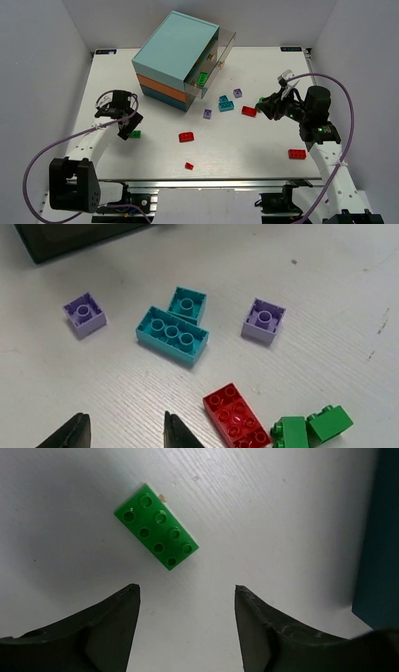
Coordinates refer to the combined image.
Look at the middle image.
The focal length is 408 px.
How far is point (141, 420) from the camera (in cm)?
38.2
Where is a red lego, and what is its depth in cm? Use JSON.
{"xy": [235, 419], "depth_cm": 35.5}
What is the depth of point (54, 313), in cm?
43.5
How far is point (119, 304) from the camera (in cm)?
43.3
